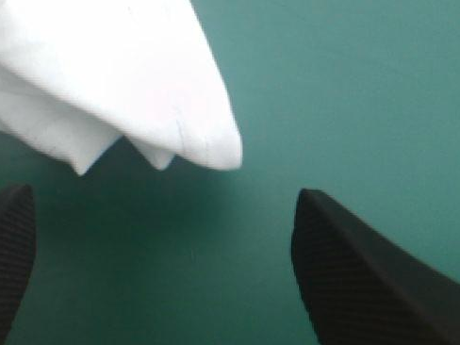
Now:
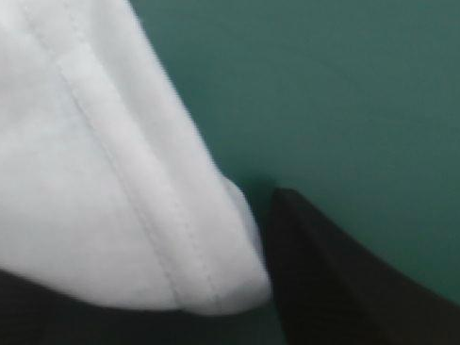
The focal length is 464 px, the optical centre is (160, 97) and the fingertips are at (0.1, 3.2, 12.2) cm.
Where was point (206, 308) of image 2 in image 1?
[199, 152]
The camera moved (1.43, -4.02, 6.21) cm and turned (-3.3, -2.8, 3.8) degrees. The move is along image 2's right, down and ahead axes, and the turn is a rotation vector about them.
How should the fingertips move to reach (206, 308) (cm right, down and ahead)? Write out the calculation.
In image 1: (199, 152)
Lens distortion: small
With the camera's turn undone = (199, 152) rotated by (3.3, 2.8, -3.8) degrees = (224, 122)
Parallax in y = 122 - 308 = -186 px
Pixels from centre = 122 - 97 = 25 px
Depth = (focal length * move down - pixels from centre * move ahead) / parallax = (464 * (-4.02) - 25 * 6.21) / (-186) = (-1865.28 - 155.25) / (-186) = -2020.53 / (-186) = 10.9 cm
Right of the camera = (x - centre x) * depth / focal length = (206 - 160) * 10.9 / 464 = 1.1 cm
Down from the camera = (y - centre y) * depth / focal length = (308 - 97) * 10.9 / 464 = 5.0 cm
From the fingertips = (right, down, depth) - fingertips = (1.1, 5.0, 10.9) - (0.1, 3.2, 12.2) = (1.0, 1.8, -1.3) cm
Between the fingers? maybe
